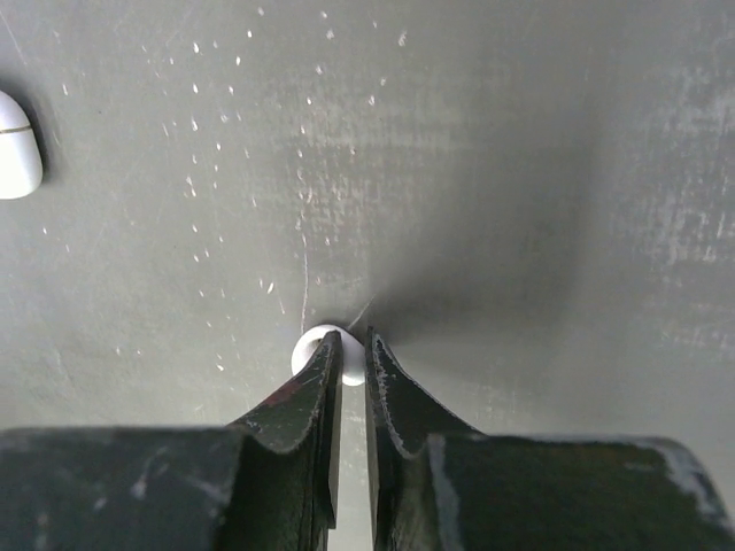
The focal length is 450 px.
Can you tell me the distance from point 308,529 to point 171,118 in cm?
13.9

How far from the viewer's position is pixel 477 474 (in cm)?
3.2

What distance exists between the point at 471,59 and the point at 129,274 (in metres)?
0.168

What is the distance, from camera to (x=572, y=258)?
113 mm

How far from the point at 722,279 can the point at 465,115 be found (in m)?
0.070

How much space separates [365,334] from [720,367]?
0.098 meters

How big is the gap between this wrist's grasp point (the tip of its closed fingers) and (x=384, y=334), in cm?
0.9

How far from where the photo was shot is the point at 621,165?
10.0cm

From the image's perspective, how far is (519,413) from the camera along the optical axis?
139 millimetres

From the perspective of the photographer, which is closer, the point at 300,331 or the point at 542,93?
the point at 542,93

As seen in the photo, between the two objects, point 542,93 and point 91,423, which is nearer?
point 542,93

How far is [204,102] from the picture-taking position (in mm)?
144

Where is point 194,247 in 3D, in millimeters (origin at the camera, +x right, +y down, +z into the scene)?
(-67, -12, 173)

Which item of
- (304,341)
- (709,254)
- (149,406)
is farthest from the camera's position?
(149,406)

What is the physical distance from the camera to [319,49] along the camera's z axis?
12.0 cm

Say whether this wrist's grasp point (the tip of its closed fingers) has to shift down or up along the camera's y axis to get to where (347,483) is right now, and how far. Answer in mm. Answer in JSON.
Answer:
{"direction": "down", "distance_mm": 68}

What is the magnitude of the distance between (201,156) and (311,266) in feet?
0.176

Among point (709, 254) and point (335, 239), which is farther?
point (335, 239)

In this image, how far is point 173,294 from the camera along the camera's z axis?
7.51 inches

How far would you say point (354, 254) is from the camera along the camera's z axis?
0.142m

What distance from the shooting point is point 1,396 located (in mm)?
332

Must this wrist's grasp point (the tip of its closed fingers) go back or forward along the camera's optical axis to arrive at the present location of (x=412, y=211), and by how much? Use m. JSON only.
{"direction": "back", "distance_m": 0.022}

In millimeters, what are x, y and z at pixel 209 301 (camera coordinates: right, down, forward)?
(-64, 9, 182)

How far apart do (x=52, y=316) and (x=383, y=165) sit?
223mm

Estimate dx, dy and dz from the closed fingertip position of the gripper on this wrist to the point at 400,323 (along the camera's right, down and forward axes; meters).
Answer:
(0.014, -0.006, -0.004)

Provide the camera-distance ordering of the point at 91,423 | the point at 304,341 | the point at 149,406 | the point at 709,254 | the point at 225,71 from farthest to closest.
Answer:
the point at 91,423 → the point at 149,406 → the point at 304,341 → the point at 225,71 → the point at 709,254

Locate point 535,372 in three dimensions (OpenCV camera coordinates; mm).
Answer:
(49, 27, 131)
